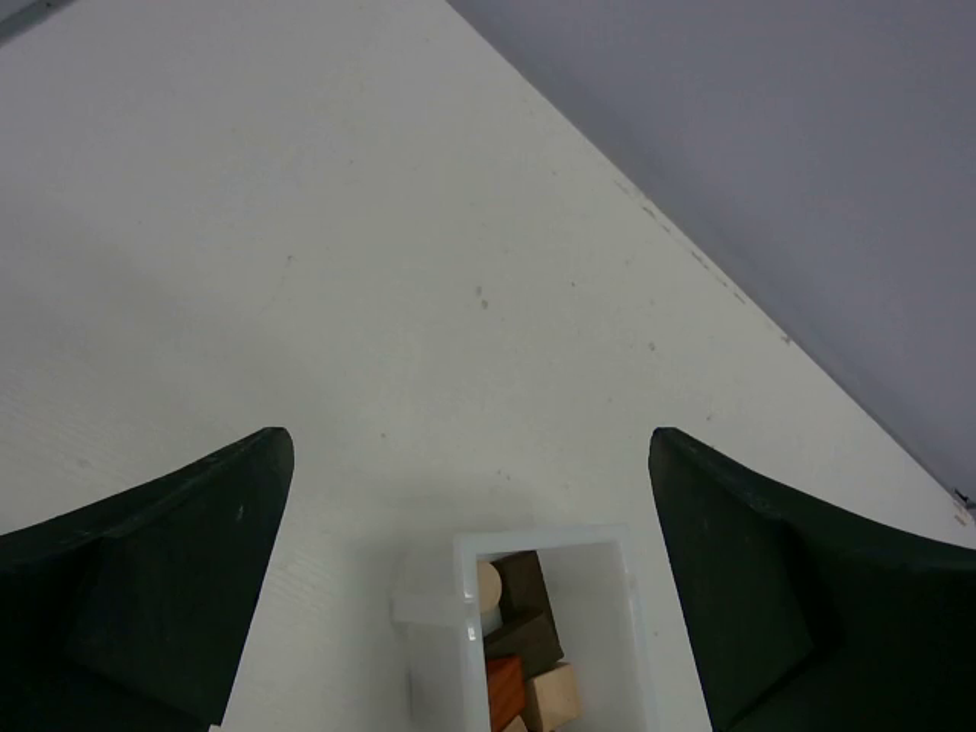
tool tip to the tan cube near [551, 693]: 27 centimeters.
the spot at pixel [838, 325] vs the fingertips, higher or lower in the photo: Higher.
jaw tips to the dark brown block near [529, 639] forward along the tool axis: 4 centimeters.
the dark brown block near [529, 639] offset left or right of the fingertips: Right by 3 centimeters.
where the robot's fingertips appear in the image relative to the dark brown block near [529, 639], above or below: Above.
